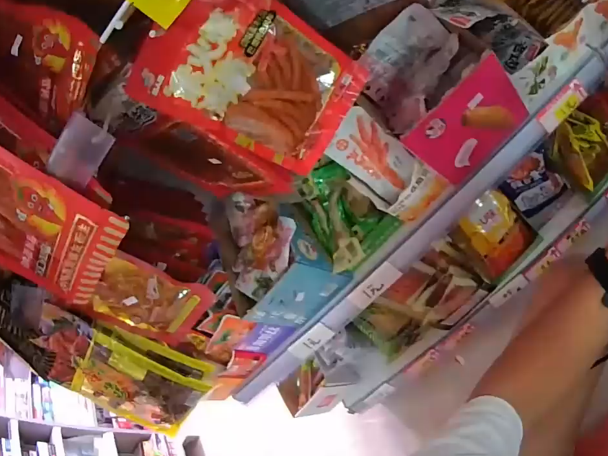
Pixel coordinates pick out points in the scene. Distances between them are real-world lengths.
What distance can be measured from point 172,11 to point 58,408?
1.873 metres

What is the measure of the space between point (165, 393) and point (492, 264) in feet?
2.185

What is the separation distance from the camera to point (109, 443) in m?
1.422

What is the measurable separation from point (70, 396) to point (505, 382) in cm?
187.0

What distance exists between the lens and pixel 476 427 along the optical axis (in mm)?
282

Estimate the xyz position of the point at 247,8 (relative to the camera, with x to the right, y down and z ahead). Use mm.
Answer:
(-66, -217, 356)

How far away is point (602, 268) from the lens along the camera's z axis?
0.278 meters

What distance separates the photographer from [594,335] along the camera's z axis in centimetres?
28.0

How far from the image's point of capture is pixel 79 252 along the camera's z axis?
348 millimetres

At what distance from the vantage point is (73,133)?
279mm

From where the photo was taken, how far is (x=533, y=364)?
0.322 meters

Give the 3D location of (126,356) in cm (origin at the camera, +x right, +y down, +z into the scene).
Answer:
(-28.7, 19.9, 56.1)

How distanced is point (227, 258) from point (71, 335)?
311 mm

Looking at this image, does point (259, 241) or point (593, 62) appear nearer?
point (593, 62)

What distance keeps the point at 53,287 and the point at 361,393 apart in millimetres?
767

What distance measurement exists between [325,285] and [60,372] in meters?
0.489

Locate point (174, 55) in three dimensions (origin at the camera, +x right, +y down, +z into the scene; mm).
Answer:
(-134, -163, 350)

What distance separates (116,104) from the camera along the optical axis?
40.4 cm

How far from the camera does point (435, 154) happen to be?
0.468 m
